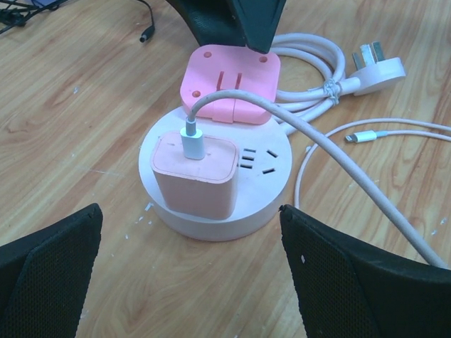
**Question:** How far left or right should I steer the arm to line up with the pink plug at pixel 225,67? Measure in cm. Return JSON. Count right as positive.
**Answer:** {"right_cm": 2.3}

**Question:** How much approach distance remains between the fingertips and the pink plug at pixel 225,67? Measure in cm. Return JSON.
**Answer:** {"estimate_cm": 11.8}

